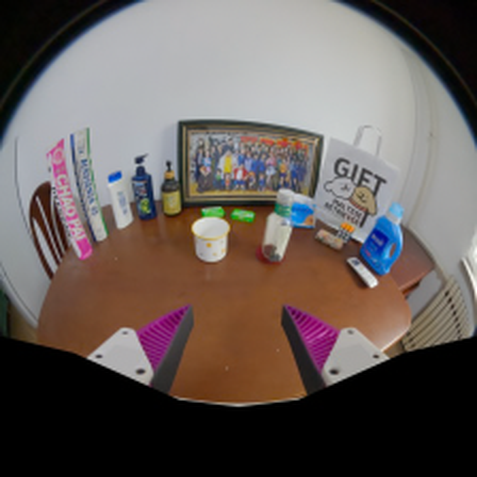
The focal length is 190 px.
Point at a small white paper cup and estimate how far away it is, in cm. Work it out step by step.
Position in the image: (209, 239)
Opposite edges: (194, 239), (226, 239)
Size in the image = 226 - 194 = 32 px
Actual size ≈ 7.9 cm
Depth = focal length · actual size / size in the image = 190 · 7.9 / 32 = 46.9 cm
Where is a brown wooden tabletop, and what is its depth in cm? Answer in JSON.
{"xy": [224, 309], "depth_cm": 38.5}
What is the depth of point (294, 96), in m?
0.583
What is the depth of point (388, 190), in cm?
46.9
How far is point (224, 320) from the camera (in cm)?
36.5
